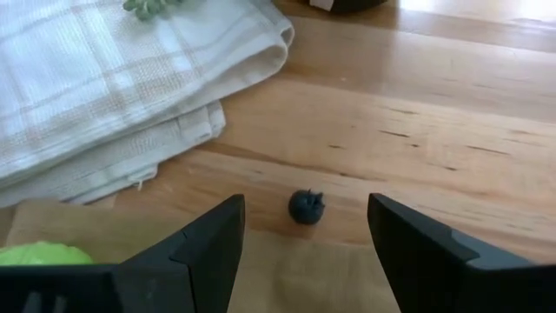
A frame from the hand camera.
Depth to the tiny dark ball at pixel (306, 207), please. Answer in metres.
0.119 m
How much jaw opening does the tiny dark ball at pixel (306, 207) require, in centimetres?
1.5 cm
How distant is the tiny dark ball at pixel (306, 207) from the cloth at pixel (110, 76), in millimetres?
103 mm
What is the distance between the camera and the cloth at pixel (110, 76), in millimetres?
124 mm
